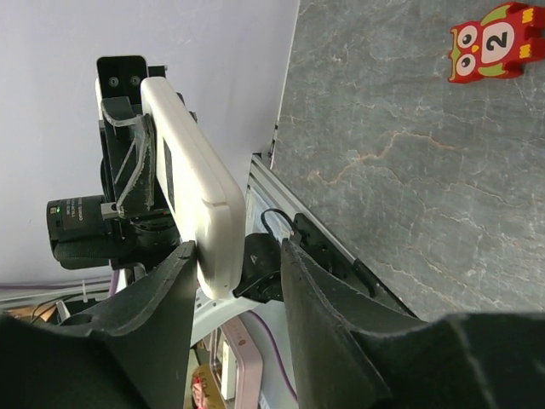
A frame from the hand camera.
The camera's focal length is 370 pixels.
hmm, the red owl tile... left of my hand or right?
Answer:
right
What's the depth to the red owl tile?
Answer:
approx. 11.3 inches
